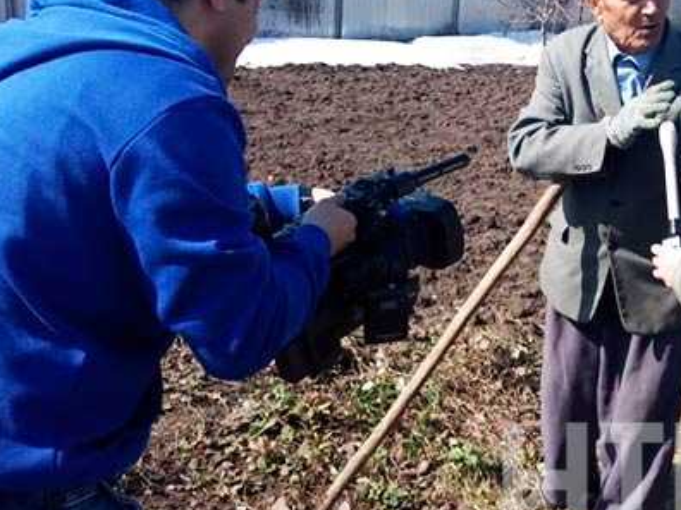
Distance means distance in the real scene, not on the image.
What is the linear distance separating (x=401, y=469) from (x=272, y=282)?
2155 mm

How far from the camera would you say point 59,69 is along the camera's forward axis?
4.39ft

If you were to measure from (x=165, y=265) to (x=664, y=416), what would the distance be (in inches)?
81.3

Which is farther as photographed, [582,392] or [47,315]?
[582,392]

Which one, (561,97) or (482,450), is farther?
(482,450)

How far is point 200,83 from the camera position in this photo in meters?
1.36

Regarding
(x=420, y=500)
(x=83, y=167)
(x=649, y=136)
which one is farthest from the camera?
(x=420, y=500)

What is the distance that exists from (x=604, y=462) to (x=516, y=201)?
3.72m

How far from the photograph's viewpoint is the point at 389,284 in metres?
1.84

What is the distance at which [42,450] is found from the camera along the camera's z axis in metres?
1.46

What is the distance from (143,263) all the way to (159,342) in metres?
0.25

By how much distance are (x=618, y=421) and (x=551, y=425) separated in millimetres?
270

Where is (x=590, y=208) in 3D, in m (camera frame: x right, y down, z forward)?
(0.82, -0.15, 2.79)

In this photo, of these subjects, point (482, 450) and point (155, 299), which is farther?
point (482, 450)

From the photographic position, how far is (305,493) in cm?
331

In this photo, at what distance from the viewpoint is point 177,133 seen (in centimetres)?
132

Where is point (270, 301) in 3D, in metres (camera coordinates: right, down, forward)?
(-0.11, 0.07, 1.44)

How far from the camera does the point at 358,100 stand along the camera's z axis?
34.0 feet

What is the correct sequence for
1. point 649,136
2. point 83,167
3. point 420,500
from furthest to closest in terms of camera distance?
point 420,500
point 649,136
point 83,167

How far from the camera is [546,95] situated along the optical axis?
2873 mm

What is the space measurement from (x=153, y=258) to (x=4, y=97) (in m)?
0.34

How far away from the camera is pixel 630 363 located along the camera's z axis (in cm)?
285

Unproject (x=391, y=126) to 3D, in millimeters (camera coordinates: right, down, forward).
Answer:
(528, -1343, 9036)
